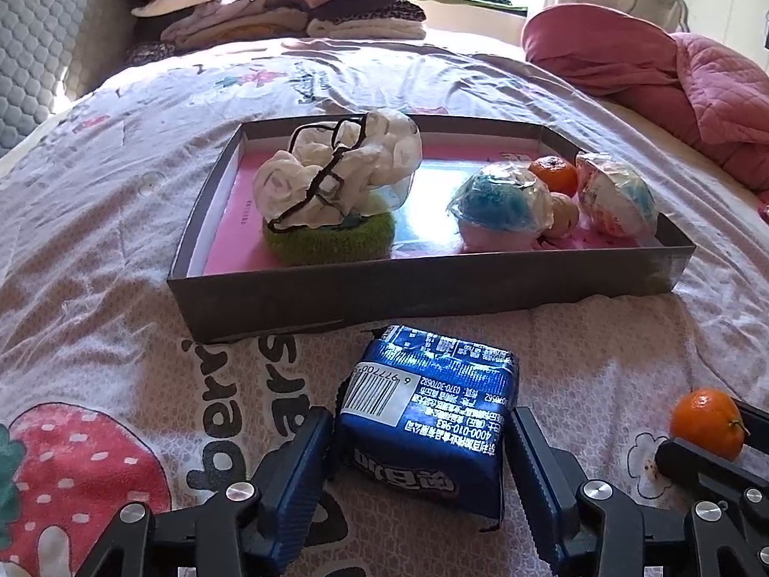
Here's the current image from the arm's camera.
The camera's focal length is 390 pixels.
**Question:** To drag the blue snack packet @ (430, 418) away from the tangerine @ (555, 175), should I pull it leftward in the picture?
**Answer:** yes

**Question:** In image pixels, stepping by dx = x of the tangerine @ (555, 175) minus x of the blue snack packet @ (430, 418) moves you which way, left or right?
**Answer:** right

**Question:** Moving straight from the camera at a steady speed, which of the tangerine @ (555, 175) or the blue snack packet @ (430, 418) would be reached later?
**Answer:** the tangerine

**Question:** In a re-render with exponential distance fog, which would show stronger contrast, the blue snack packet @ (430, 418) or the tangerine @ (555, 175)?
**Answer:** the blue snack packet

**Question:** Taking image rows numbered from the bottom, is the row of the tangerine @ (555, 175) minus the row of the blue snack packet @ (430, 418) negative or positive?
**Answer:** positive

